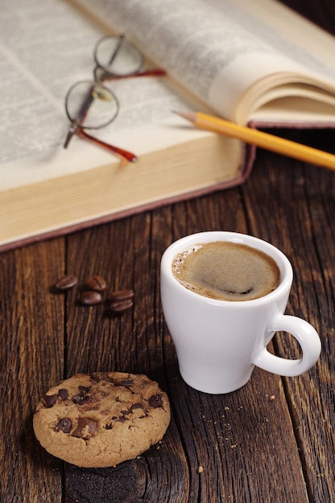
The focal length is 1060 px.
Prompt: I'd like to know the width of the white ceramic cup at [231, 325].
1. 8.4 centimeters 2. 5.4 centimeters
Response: 1

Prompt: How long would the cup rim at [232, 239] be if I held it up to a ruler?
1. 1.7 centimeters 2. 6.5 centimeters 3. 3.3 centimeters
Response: 2

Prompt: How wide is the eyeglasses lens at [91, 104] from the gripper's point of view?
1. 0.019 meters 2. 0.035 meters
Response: 2

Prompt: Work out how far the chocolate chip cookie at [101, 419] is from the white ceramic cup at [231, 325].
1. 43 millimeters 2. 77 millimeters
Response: 2

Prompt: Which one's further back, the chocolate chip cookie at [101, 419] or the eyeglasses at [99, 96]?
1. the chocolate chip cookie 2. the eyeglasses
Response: 2

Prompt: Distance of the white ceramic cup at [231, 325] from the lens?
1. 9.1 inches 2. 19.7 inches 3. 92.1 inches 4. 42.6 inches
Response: 2

